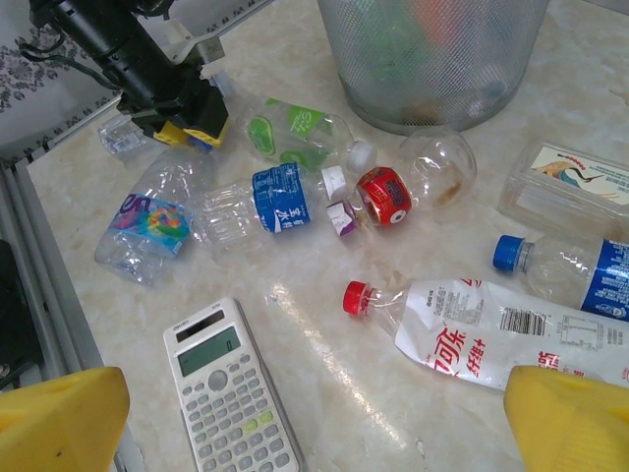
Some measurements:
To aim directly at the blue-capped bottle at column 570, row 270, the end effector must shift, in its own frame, down.
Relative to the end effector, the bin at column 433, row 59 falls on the right.
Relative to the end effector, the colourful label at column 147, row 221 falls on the left.
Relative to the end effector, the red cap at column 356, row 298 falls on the right.
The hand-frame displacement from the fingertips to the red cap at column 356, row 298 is 3.6 cm to the right, 11.6 cm down and 20.7 cm forward.
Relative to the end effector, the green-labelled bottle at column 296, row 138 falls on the left.
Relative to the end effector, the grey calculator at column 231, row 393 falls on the left.
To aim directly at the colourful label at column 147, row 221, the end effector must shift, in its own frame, down.
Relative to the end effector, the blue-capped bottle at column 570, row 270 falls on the right.
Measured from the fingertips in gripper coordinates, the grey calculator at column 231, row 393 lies 7.1 cm to the left, 19.0 cm down and 17.2 cm forward.
